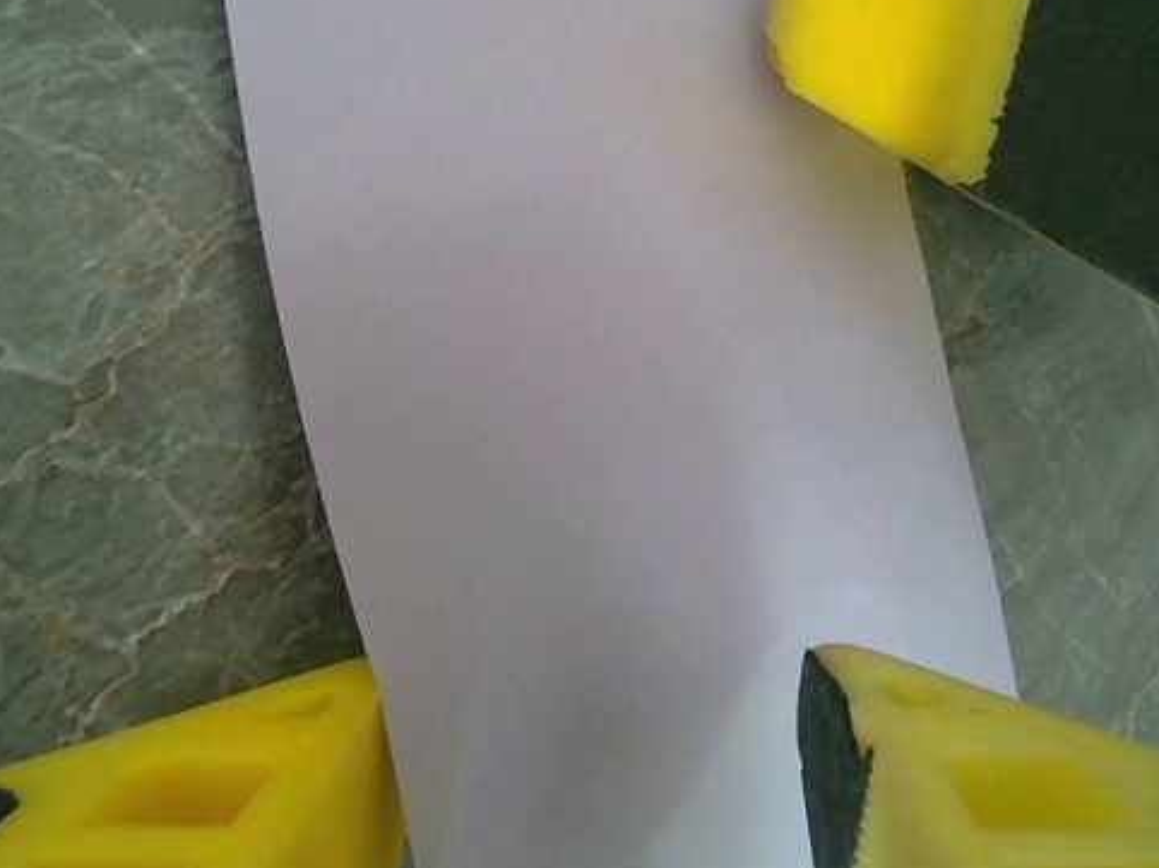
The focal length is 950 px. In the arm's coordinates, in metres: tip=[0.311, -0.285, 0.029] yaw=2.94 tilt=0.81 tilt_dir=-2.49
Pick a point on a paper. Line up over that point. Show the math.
Paper: pixel (607, 304)
Going straight down, the gripper lands at: (527, 671)
Gap right in the image: about 0.012 m
Gap up in the image: about 0.042 m
Image right, in the arm's axes = (cos(yaw), sin(yaw)) = (cos(2.94), sin(2.94)) = (-0.980, 0.200)
Image up, in the arm's axes = (-sin(yaw), cos(yaw)) = (-0.200, -0.980)
Move = gap right * image right + gap up * image up = 0.012 * (-0.980, 0.200) + 0.042 * (-0.200, -0.980) = (-0.020, -0.039) m
New position = tip + move = (0.311, -0.285) + (-0.020, -0.039) = (0.291, -0.324) m
Distance to move = sqrt((-0.020)^2 + (-0.039)^2) = 0.044 m
Lined up to begin with (within 0.02 m)? 0.044 >= 0.02, so no
